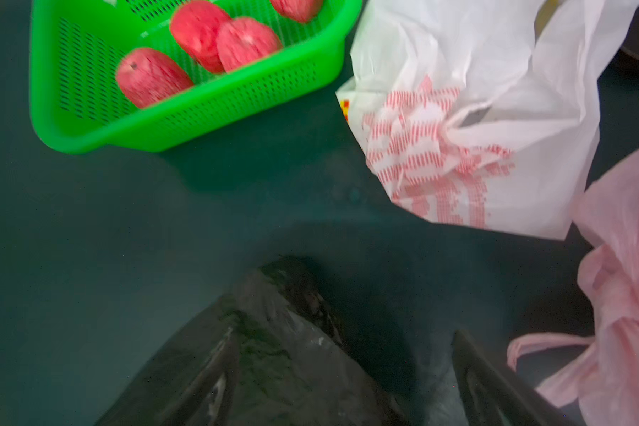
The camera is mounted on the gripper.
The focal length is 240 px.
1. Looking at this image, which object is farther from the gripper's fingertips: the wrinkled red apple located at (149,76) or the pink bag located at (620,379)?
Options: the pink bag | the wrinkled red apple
the wrinkled red apple
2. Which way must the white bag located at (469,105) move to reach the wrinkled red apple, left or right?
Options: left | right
left
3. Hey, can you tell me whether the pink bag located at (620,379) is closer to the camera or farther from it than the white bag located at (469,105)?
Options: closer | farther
closer
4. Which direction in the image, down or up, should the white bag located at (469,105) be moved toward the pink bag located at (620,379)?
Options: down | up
down
